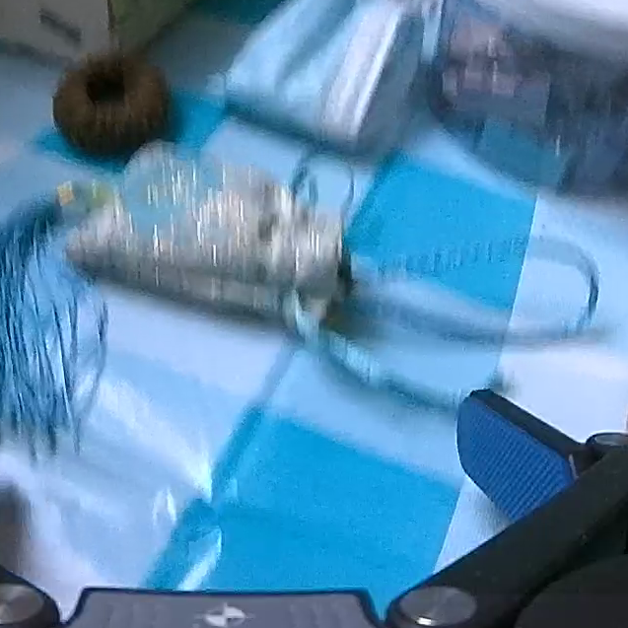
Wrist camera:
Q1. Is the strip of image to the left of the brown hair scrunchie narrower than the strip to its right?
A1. Yes

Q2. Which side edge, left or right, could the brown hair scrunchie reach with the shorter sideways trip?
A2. Left

